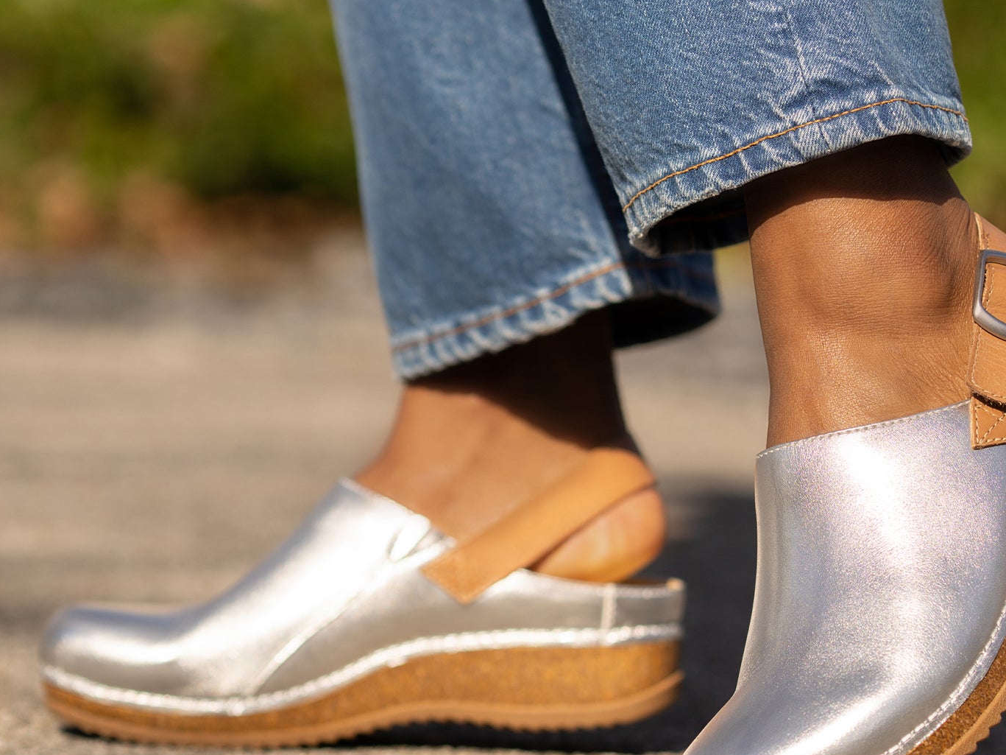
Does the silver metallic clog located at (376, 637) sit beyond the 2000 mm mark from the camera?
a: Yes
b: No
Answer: b: No
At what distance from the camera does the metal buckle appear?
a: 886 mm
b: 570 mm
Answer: a: 886 mm
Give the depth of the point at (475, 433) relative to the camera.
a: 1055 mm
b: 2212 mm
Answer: a: 1055 mm
